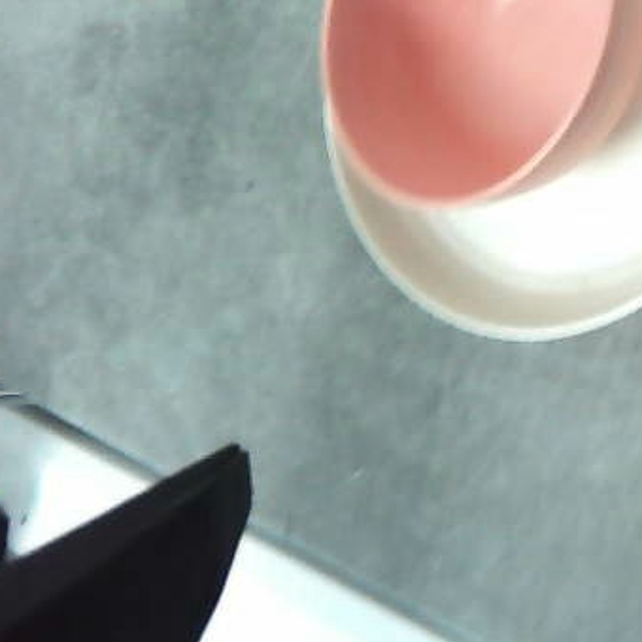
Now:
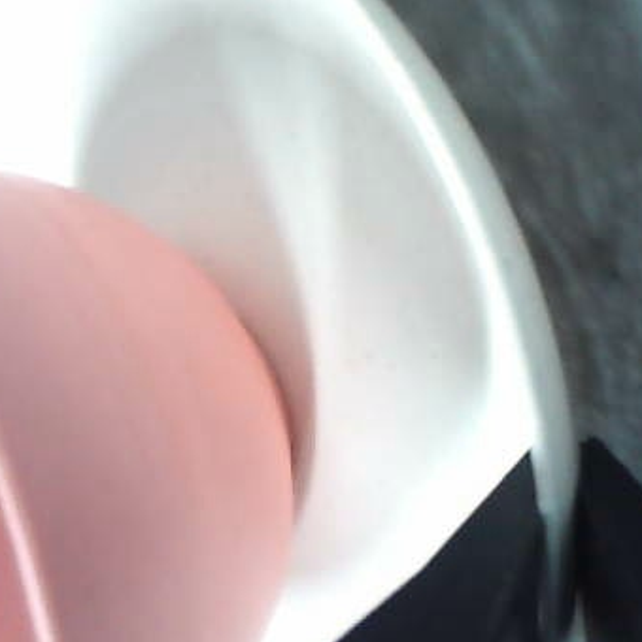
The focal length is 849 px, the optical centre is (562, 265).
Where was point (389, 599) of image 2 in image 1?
on the gripper
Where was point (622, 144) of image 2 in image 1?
out of view
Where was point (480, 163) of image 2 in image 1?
out of view
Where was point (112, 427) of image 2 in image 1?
out of view
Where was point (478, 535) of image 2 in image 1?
on the gripper
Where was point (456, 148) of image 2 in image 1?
out of view
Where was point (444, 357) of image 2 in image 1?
out of view
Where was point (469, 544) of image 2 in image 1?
on the gripper
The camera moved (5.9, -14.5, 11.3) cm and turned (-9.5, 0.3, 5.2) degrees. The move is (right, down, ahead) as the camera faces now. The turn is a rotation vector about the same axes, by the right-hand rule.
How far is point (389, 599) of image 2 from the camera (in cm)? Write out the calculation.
Match in image 1: it moves with the camera, so can't triangulate
Estimated depth ≈ 8.1 cm
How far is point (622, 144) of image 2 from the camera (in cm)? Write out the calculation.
Match in image 1: out of view, so can't triangulate
Estimated depth ≈ 12.2 cm
